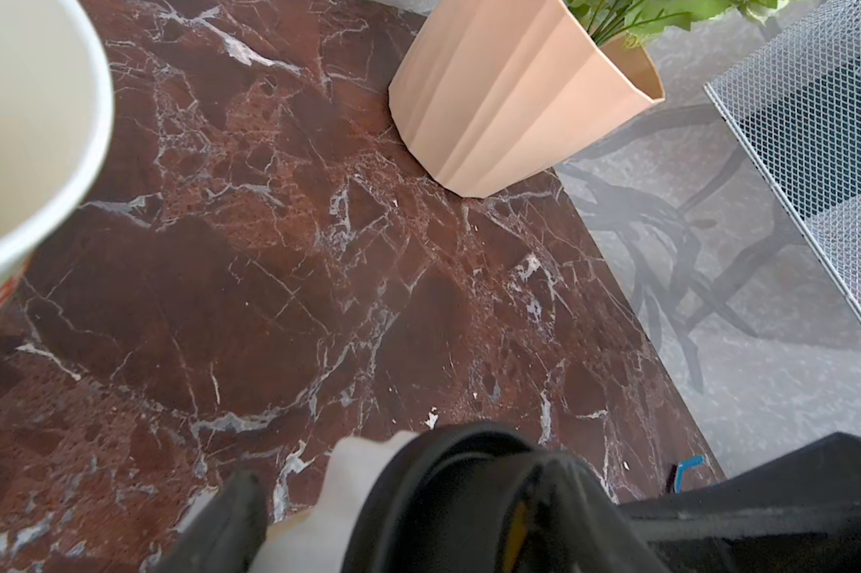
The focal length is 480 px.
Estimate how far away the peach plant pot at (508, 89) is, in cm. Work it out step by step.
Real size ~ 17.5 cm
Edge pixels: (404, 139), (569, 13)
Size in pixels = sqrt((569 - 404)**2 + (139 - 13)**2) = 208 px
Depth = focal length * real size / size in pixels = 480 * 17.5 / 208 = 40.4 cm
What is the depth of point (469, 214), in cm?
47.7
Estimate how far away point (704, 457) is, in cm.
54.8
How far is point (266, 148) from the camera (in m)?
0.346
